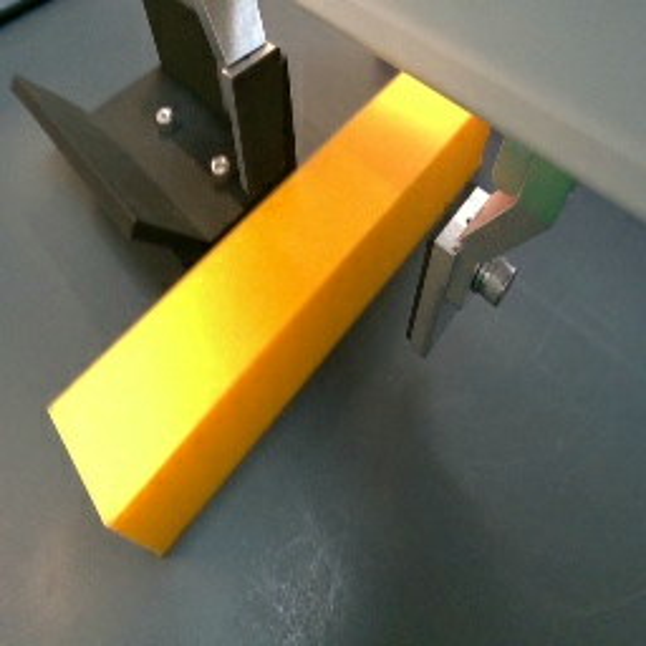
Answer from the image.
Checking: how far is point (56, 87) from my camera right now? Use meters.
Somewhere near 0.262 meters.
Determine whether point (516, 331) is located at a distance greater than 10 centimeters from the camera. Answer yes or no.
yes
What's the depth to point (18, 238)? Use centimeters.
Close to 20.3 centimeters.
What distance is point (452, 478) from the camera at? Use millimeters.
About 139 millimeters.
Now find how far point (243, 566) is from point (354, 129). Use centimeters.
About 13.3 centimeters, straight-line.
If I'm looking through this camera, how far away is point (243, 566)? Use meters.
Looks like 0.131 meters.
